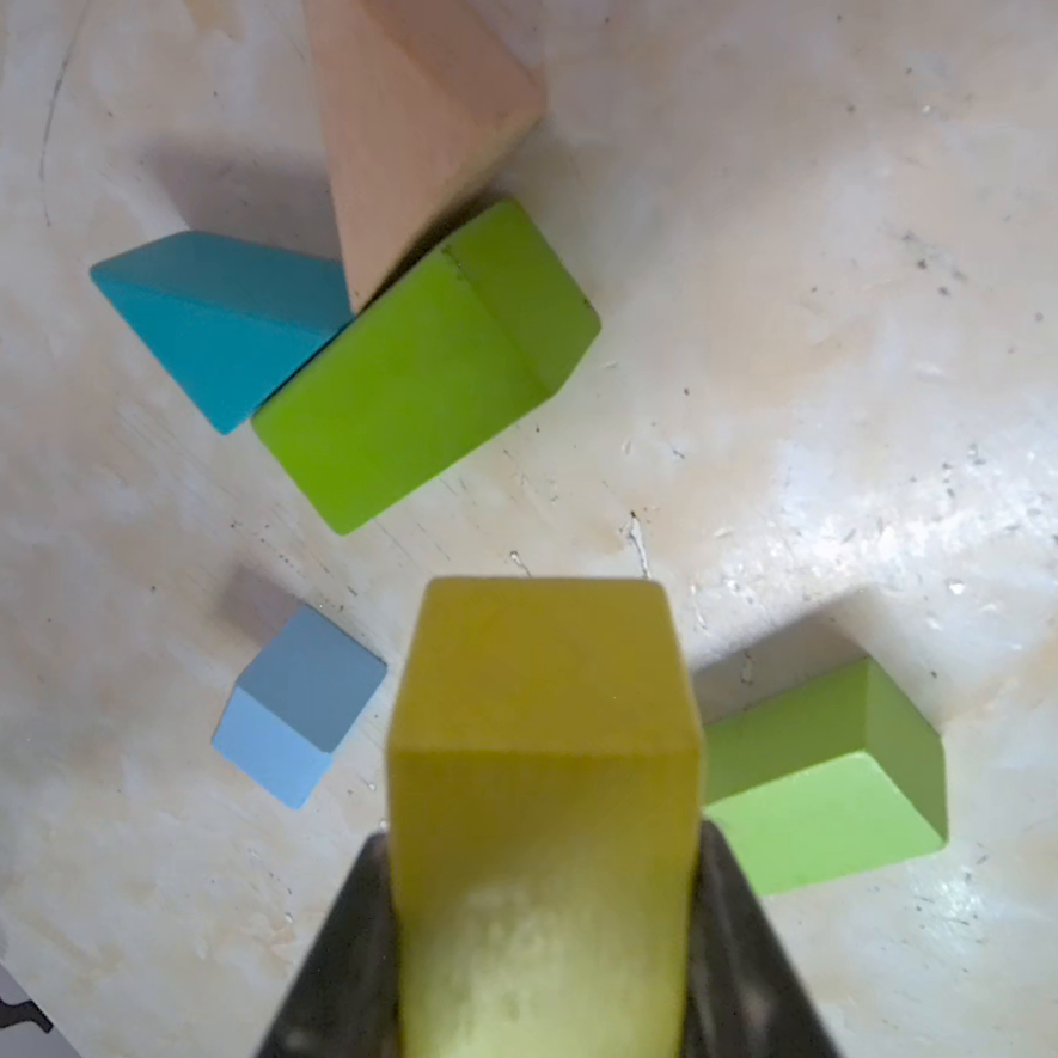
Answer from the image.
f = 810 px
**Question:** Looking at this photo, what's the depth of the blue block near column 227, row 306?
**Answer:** The camera is 15.1 centimeters from the blue block near column 227, row 306.

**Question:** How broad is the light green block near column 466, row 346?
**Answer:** Approximately 2.9 centimeters.

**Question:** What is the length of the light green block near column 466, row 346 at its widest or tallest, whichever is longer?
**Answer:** Somewhere around 6.6 centimeters.

